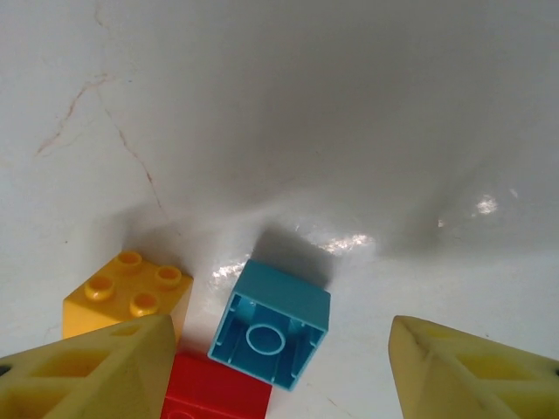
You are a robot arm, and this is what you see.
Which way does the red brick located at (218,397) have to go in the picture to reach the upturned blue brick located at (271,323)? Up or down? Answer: up
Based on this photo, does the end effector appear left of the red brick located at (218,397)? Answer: no
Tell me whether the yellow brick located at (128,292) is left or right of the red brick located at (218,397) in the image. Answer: left
